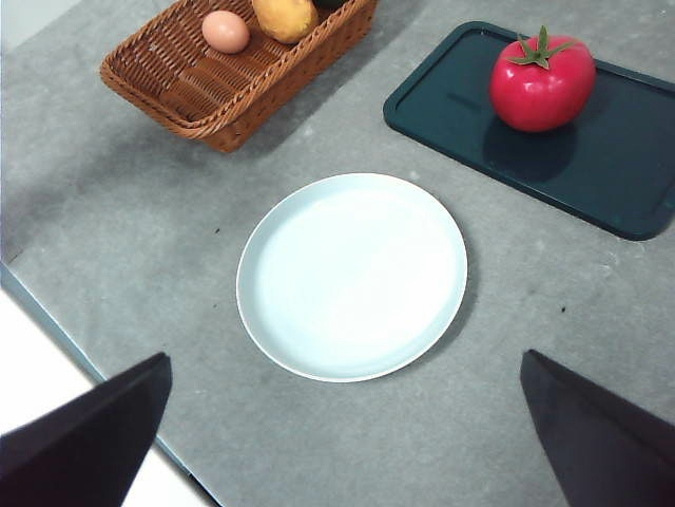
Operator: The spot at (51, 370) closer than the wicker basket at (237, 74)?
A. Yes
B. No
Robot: A
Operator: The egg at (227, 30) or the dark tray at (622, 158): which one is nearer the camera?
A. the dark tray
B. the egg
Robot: A
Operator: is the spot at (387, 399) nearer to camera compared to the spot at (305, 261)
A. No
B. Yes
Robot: B
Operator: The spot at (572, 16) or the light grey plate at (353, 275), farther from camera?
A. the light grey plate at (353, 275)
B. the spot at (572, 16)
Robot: B
